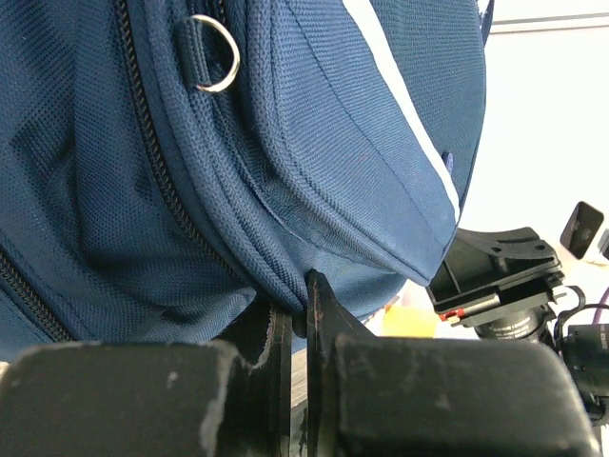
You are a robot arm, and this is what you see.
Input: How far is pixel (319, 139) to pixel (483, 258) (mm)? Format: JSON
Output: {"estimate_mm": 240}
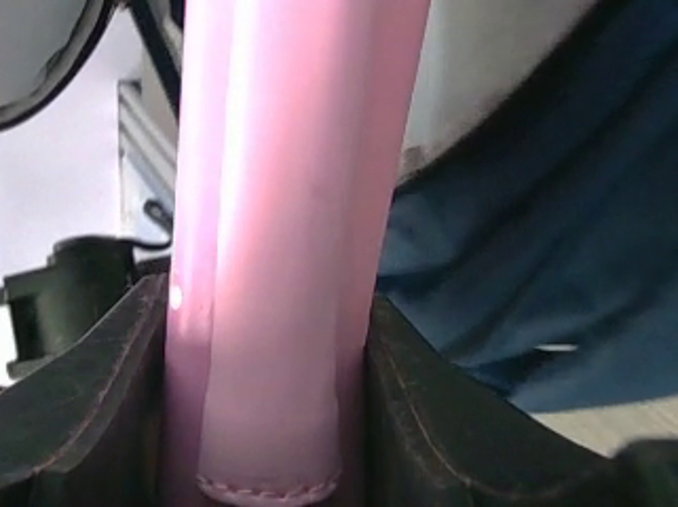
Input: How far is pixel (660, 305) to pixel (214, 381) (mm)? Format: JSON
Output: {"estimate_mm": 111}
